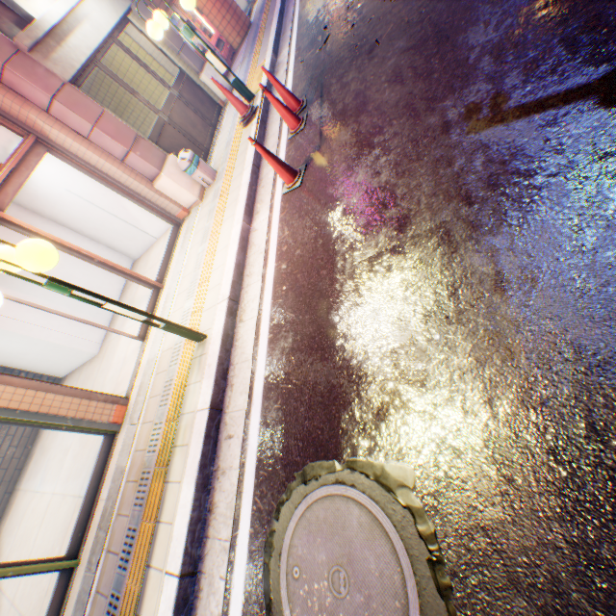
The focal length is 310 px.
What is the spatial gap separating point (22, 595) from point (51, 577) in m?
1.15

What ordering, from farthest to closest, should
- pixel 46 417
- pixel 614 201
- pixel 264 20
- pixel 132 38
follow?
pixel 264 20, pixel 132 38, pixel 46 417, pixel 614 201

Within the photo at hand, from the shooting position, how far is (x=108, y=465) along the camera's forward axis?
440 centimetres

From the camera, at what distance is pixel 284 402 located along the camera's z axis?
2852 millimetres

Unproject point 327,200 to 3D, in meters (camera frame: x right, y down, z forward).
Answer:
(0.24, -1.28, 3.68)

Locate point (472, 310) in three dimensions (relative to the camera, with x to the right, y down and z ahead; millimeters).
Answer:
(1078, 16, 2023)

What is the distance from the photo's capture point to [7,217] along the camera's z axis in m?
4.43

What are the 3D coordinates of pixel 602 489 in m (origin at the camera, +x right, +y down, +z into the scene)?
(1.28, 0.79, 1.34)

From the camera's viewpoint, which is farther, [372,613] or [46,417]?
[46,417]

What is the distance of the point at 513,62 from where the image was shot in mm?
2602

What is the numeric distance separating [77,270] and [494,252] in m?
8.68

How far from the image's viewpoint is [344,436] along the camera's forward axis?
2.29 metres

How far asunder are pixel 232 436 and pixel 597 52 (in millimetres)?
4269

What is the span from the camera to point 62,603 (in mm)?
3688

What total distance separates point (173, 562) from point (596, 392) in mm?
3373

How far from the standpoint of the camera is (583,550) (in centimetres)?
131

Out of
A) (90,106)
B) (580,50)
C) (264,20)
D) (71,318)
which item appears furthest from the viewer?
(264,20)

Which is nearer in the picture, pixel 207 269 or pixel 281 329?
pixel 281 329

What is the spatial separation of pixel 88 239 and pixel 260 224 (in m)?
5.88

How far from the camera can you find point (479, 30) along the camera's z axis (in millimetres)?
3043

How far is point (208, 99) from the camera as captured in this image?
8.12m

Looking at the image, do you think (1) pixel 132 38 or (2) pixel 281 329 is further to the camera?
(1) pixel 132 38

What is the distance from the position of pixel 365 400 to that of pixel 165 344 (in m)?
3.65
